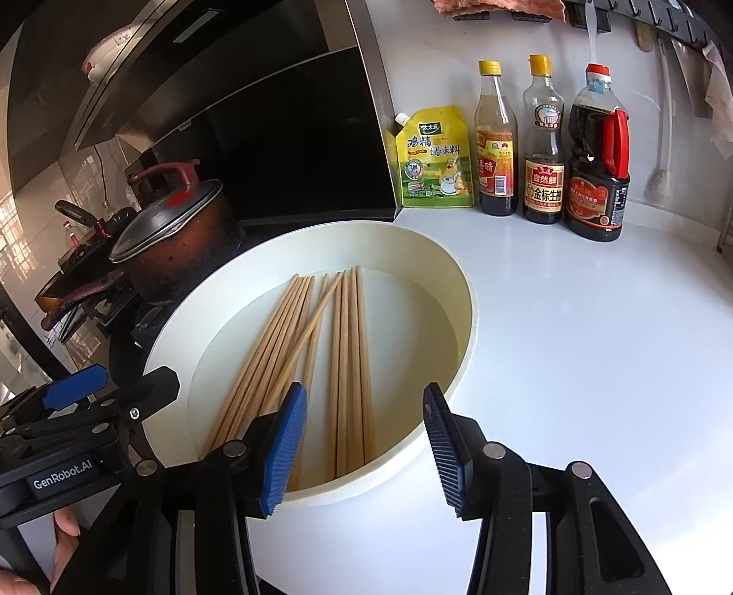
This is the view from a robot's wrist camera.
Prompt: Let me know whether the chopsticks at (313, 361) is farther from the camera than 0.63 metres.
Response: No

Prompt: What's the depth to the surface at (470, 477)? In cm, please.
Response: 6.5

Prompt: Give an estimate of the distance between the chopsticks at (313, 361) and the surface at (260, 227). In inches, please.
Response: 17.5

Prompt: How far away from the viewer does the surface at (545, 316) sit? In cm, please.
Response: 27.2

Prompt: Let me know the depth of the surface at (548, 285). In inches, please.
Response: 12.0

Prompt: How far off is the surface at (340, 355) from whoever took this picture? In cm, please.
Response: 25.4

